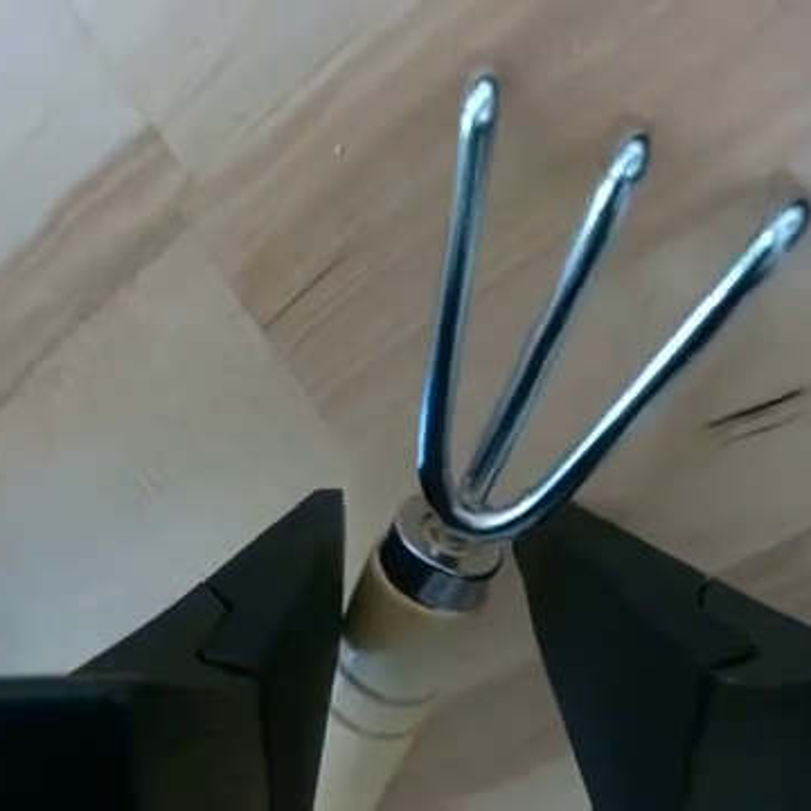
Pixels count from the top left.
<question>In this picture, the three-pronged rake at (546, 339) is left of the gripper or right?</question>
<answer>right</answer>
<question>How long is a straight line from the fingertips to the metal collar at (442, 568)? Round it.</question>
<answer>~2 cm</answer>
